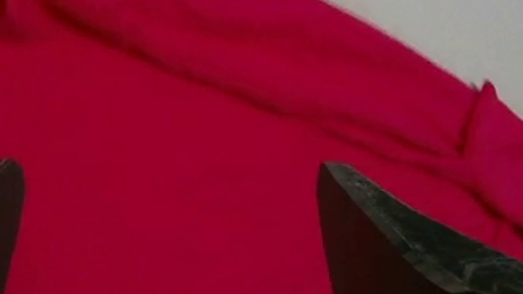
Whether the shirt at (202, 181) is to the gripper's right. (yes/no)
yes

How far forward, along the gripper's axis, is the shirt at (202, 181) from the tips of the jaws in meters?
0.124

